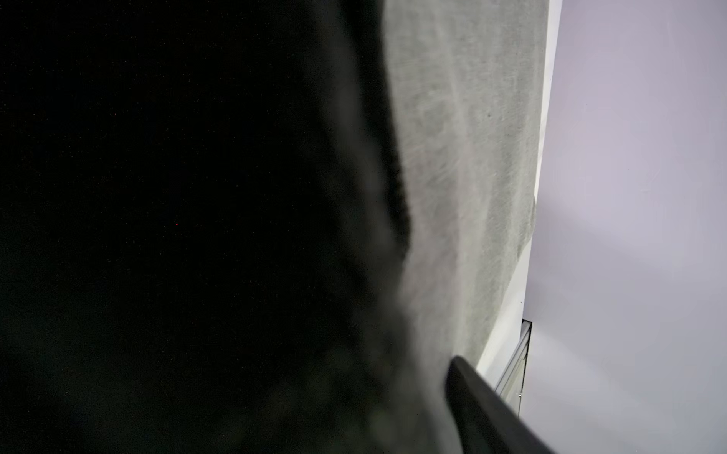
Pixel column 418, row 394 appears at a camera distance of 17.4 cm.
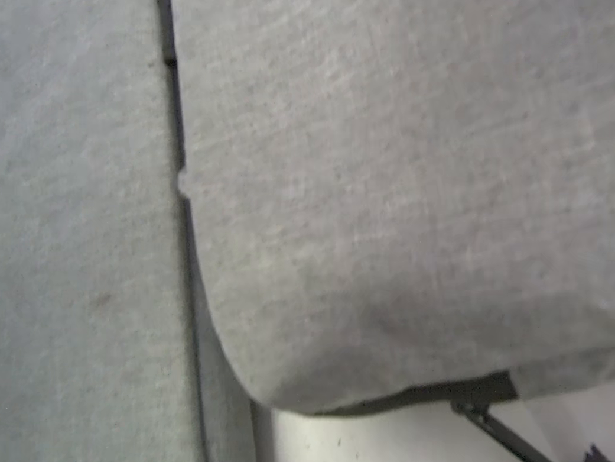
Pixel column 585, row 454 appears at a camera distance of 8.3 cm.
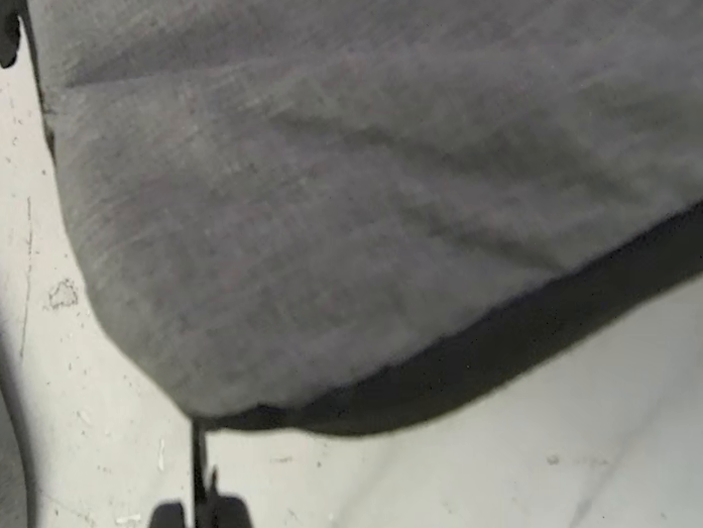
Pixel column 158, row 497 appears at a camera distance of 21.2 cm.
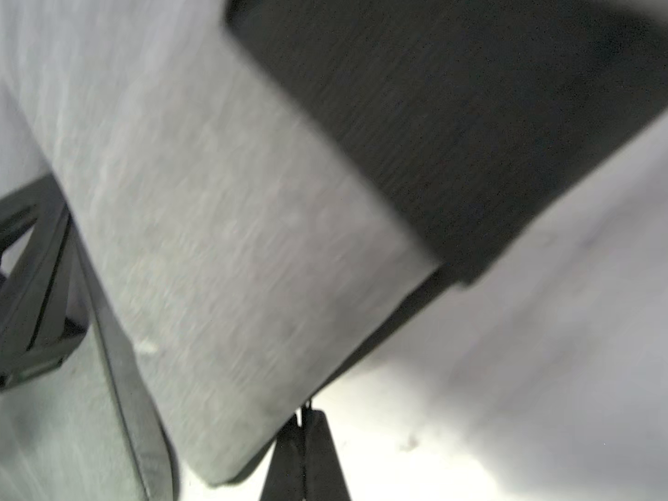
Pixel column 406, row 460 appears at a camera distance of 11.4 cm.
